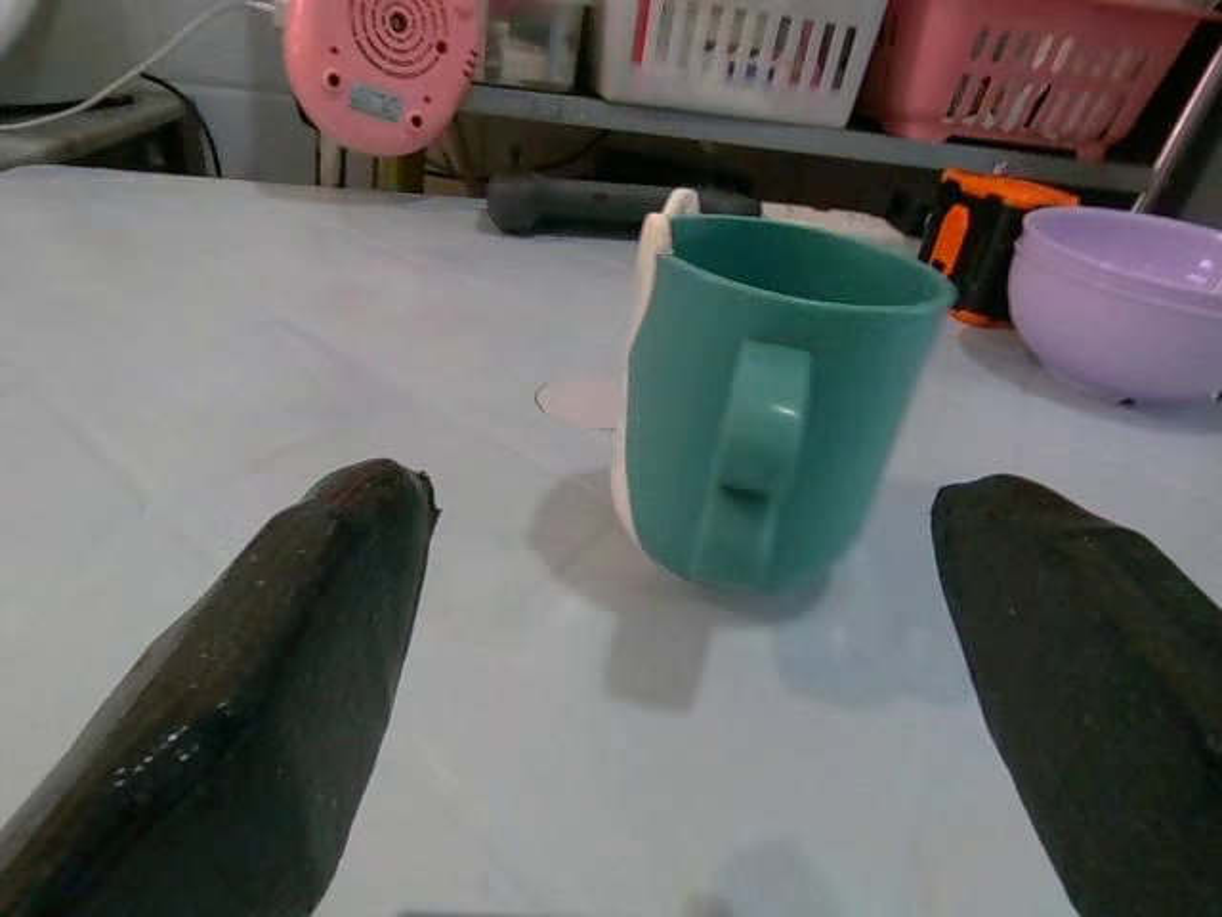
I'm curious, is the teal mug narrower than 5.8 cm?
A: Yes B: No
Answer: B
Versus the teal mug, is the purple bowl @ (1121, 342) further right or further left in the image?
A: right B: left
Answer: A
The teal mug stays put; to reach it, must the purple bowl @ (1121, 342) move farther from the camera or closer to it?
A: closer B: farther
Answer: A
